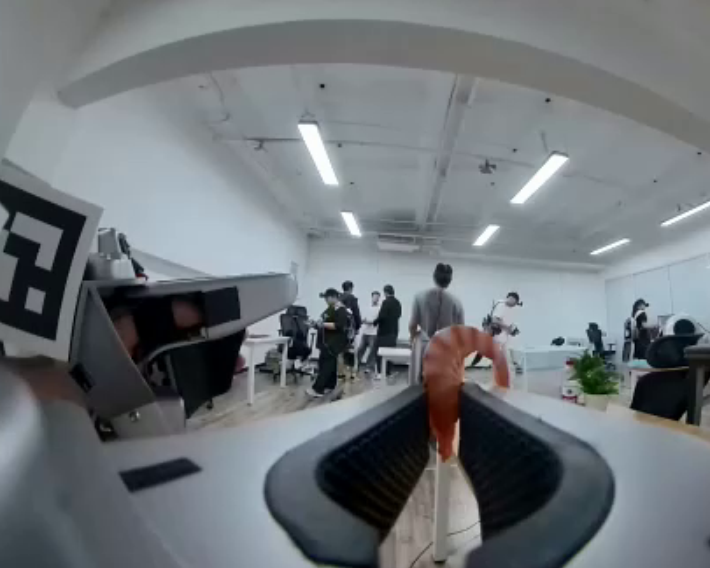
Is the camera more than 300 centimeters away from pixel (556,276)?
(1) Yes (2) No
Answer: (1) Yes
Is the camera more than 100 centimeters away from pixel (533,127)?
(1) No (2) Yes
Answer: (2) Yes
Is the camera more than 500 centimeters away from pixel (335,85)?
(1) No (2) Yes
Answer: (1) No
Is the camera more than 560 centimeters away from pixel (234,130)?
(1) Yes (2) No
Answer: (2) No
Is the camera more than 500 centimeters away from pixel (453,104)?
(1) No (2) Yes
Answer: (1) No
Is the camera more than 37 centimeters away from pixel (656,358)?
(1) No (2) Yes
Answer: (2) Yes
